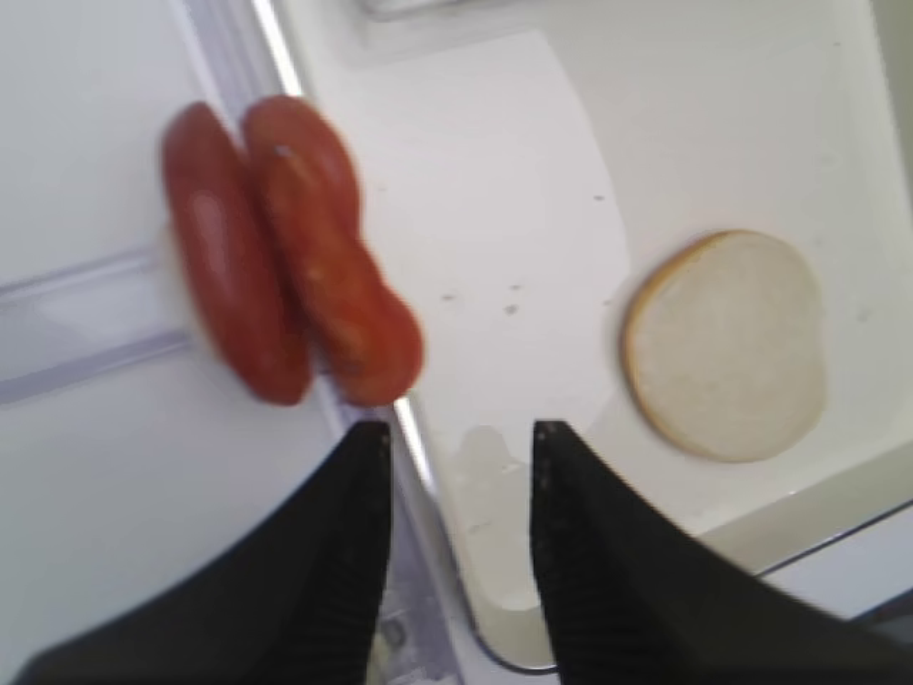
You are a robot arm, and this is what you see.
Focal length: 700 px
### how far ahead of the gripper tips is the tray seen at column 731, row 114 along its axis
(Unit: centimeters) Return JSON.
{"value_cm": 18.0}

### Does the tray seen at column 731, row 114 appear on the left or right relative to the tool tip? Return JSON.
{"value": "right"}

